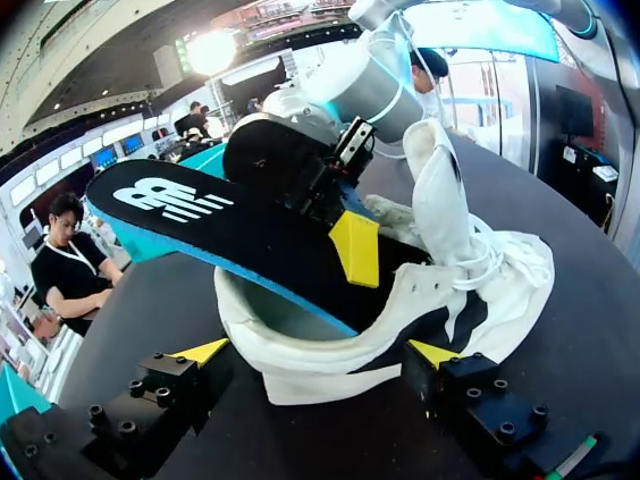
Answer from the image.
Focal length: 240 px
[request] depth of the insole at <220, 230>
Answer in centimetres.
[reply] 10.2 cm
[request] The surface at <270, 118> and the surface at <284, 57>: which one is nearer to the camera?
[reply] the surface at <270, 118>
[request] Compute the depth of the surface at <255, 146> in camera coordinates. Answer in centimetres.
[reply] 17.2 cm
